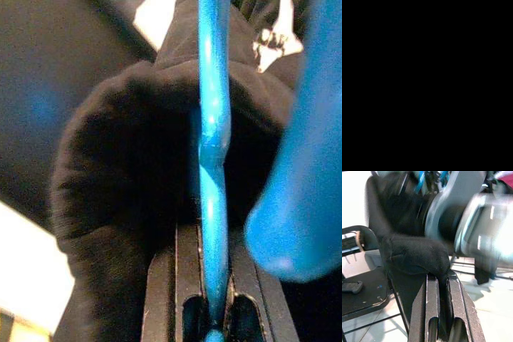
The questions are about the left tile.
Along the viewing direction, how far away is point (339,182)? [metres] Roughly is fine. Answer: Roughly 0.08 m.
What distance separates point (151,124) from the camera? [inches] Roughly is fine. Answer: Roughly 3 in.
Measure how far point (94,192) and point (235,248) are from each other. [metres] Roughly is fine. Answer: Roughly 0.04 m.
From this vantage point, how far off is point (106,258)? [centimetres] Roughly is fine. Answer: Roughly 8 cm.
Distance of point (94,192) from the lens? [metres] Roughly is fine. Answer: Roughly 0.08 m.
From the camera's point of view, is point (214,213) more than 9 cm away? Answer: No.
